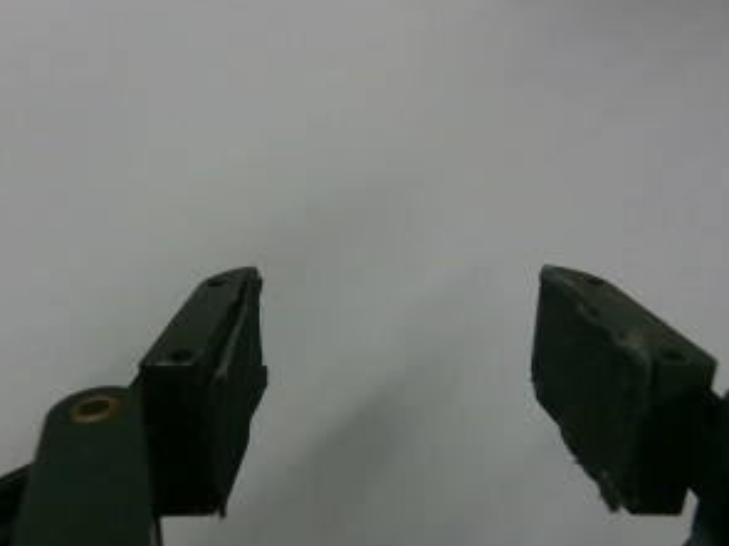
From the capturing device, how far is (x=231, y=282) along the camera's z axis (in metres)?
0.09

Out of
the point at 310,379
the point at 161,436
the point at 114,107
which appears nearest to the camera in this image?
the point at 161,436

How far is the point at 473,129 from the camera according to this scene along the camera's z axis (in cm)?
19.4

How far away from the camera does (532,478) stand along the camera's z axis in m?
0.14

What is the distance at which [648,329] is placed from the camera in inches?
3.08

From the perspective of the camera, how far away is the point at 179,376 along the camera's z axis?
2.75 inches

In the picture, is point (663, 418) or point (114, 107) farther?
point (114, 107)

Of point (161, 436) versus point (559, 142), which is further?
point (559, 142)

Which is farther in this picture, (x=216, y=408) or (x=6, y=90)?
(x=6, y=90)

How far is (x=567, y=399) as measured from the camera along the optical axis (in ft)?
0.30

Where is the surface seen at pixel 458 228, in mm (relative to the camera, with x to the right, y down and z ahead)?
(31, -15, 176)

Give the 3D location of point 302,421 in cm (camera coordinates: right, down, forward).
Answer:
(-1.7, 4.1, 14.9)

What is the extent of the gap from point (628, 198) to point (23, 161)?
0.22 m

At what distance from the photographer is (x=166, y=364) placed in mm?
70

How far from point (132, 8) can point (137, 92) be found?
5.5cm

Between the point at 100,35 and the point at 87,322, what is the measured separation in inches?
5.55

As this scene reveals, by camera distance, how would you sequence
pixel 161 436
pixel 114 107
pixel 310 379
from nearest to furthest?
1. pixel 161 436
2. pixel 310 379
3. pixel 114 107

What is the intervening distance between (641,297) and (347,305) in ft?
0.29

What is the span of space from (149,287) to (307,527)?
0.09 m

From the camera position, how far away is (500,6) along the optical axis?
0.23 m

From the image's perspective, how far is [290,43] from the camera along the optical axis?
223 mm

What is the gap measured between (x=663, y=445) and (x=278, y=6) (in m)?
0.23

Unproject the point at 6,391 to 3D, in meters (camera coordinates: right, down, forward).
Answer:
(-0.106, 0.035, 0.156)
